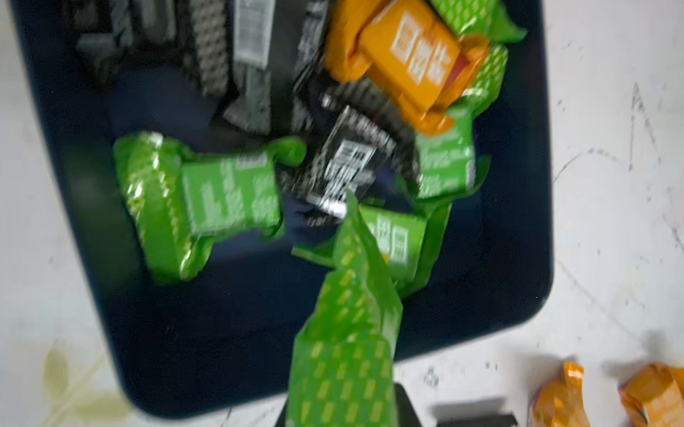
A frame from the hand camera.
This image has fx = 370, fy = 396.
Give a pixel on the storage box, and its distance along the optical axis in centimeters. [227, 362], 17.7 centimetres
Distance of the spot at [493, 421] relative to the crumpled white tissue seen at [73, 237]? I'd need a view that shows the crumpled white tissue, and this one doesn't.
